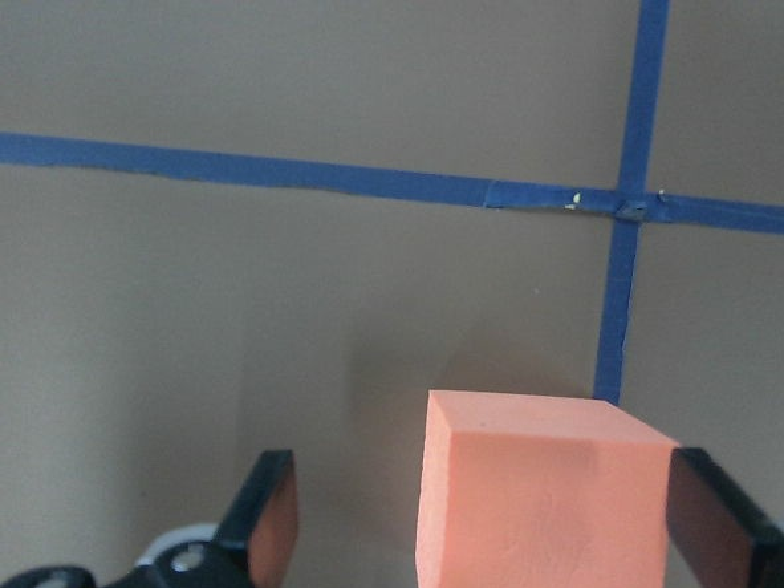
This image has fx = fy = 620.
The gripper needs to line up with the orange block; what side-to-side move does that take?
Right 15 millimeters
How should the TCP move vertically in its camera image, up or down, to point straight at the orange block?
Down
